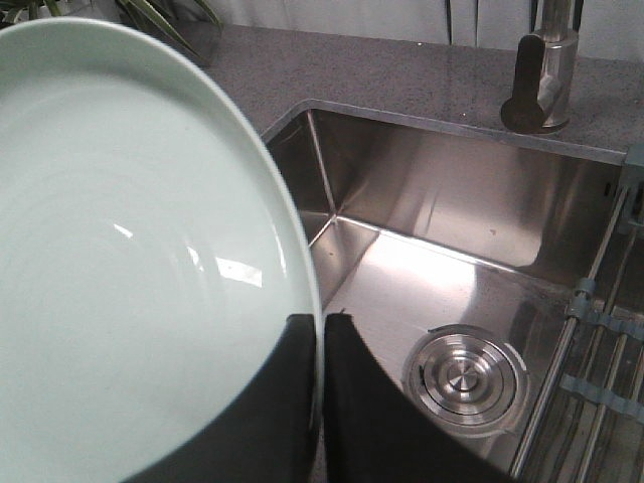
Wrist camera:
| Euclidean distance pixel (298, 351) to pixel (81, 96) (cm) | 11 |
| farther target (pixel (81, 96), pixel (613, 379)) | pixel (613, 379) |
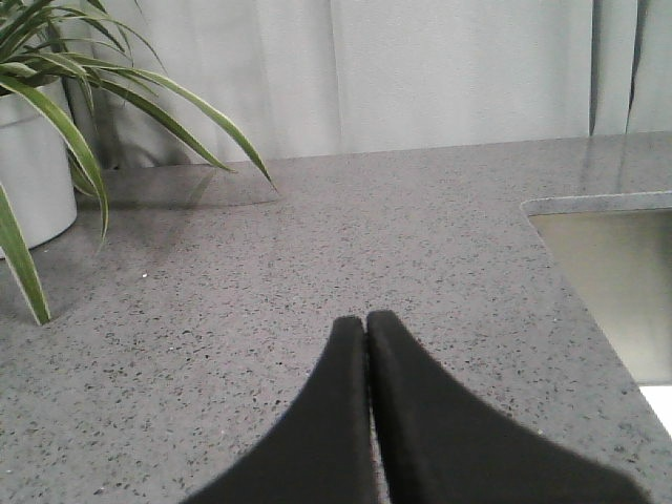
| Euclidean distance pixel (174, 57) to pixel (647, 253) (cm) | 51 |
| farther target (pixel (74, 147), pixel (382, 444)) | pixel (74, 147) |
